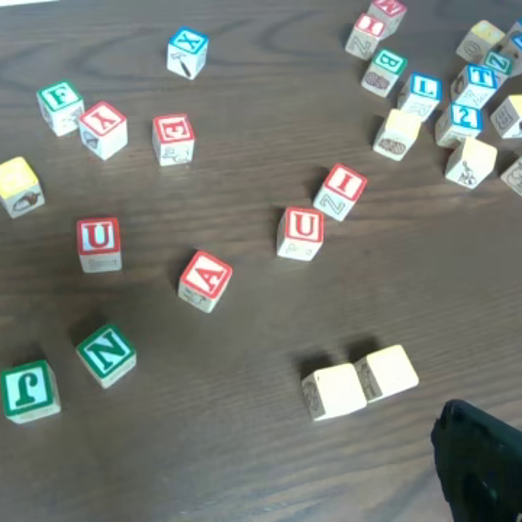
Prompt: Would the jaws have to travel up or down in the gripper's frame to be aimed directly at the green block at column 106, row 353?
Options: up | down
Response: down

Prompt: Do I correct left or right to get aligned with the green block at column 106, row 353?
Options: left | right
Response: left

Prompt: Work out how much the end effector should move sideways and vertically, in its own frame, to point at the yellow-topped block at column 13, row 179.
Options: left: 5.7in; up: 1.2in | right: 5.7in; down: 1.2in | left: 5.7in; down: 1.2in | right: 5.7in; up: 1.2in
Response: left: 5.7in; down: 1.2in

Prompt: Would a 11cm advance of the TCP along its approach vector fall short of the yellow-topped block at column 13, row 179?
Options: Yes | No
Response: Yes

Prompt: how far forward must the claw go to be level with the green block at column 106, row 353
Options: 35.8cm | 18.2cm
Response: 18.2cm

